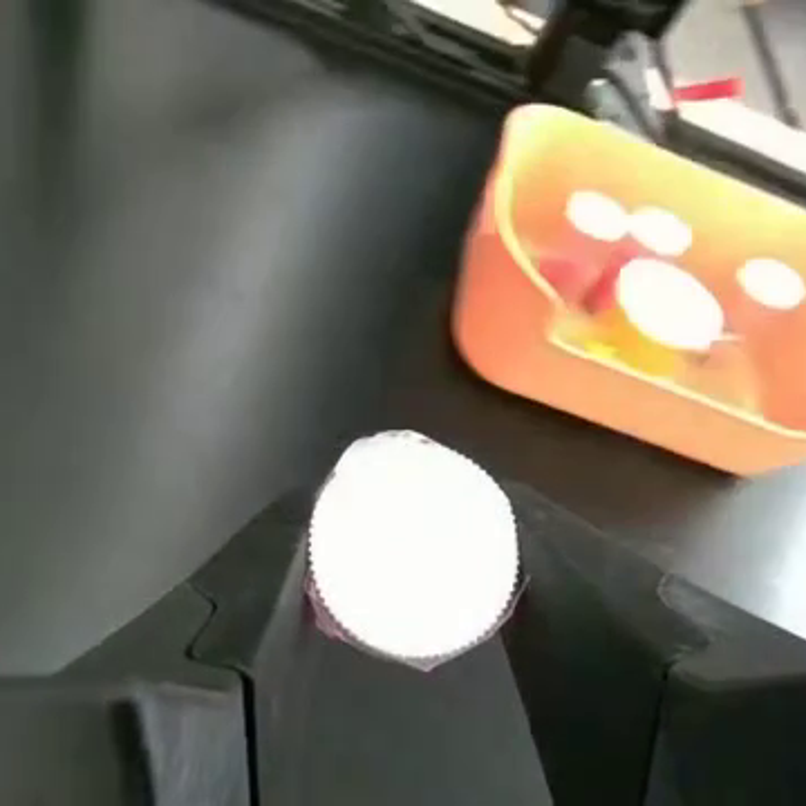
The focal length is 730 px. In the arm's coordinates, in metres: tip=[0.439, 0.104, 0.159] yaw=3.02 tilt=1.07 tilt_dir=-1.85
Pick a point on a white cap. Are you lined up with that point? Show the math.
White cap: at (413, 551)
Going straight down, the gripper lands at: (249, 761)
Gap right in the image ≈ -0.008 m (as if seen from straight overhead; perspective puts the point's pixel right of the landing spot)
Gap up in the image ≈ -0.016 m (as if seen from straight overhead; perspective puts the point's pixel above the landing spot)
Image right, in the arm's axes = (cos(yaw), sin(yaw)) = (cos(3.02), sin(3.02)) = (-0.993, 0.121)
Image up, in the arm's axes = (-sin(yaw), cos(yaw)) = (-0.121, -0.993)
Move = gap right · image right + gap up · image up = -0.008 · (-0.993, 0.121) + (-0.016) · (-0.121, -0.993) = (0.010, 0.015) m
Goal = tip + move = (0.439, 0.104) + (0.010, 0.015) = (0.449, 0.119) m
Length of the move = √(0.010² + 0.015²) = 0.018 m
Lined up (within 0.02 m)? 0.018 < 0.02, so yes
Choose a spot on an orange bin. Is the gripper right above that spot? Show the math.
Orange bin: at (795, 377)
Going straight down, the gripper lands at: (249, 761)
Gap right in the image ≈ 0.252 m
Gap up in the image ≈ 0.181 m
Image right, in the arm's axes = (cos(yaw), sin(yaw)) = (cos(3.02), sin(3.02)) = (-0.993, 0.121)
Image up, in the arm's axes = (-sin(yaw), cos(yaw)) = (-0.121, -0.993)
Move = gap right · image right + gap up · image up = 0.252 · (-0.993, 0.121) + 0.181 · (-0.121, -0.993) = (-0.272, -0.149) m
Goal = tip + move = (0.439, 0.104) + (-0.272, -0.149) = (0.167, -0.045) m
Length of the move = √((-0.272)² + (-0.149)²) = 0.310 m
Lined up (within 0.02 m)? 0.310 ≥ 0.02, so no
